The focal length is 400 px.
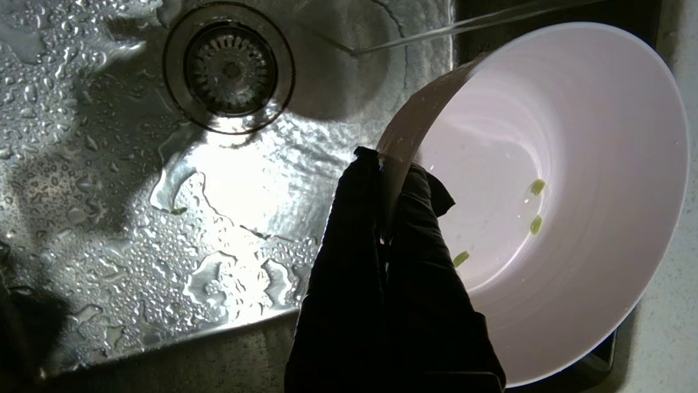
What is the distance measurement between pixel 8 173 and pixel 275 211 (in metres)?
0.229

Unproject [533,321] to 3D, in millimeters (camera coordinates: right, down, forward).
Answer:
(81, 55, 178)

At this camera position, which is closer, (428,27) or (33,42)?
(33,42)

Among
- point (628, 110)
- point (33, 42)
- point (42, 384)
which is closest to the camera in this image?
point (628, 110)

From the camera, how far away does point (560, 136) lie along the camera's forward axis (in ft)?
0.577

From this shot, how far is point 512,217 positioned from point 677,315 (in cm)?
29.6

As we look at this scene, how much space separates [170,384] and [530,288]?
1.207 ft

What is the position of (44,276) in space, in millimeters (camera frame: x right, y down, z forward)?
(-278, 73, 357)

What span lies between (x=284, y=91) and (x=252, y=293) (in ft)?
0.704

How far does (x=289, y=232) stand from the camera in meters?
0.426

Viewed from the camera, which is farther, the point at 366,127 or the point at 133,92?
the point at 366,127

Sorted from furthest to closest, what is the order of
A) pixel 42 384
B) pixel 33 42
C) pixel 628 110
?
pixel 42 384, pixel 33 42, pixel 628 110

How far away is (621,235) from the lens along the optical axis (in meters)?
0.173

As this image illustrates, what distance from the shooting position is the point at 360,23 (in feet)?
1.296

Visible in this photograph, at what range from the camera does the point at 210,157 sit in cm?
38.0

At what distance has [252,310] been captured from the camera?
0.435 m

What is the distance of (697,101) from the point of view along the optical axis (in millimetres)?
290

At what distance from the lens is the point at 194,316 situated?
416 millimetres

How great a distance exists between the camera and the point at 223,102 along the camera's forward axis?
373 millimetres

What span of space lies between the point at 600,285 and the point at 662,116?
72mm

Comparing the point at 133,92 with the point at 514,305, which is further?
the point at 133,92

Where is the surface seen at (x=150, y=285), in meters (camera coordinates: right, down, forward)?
(-0.198, 0.089, 0.393)

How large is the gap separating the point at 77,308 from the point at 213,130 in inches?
8.47
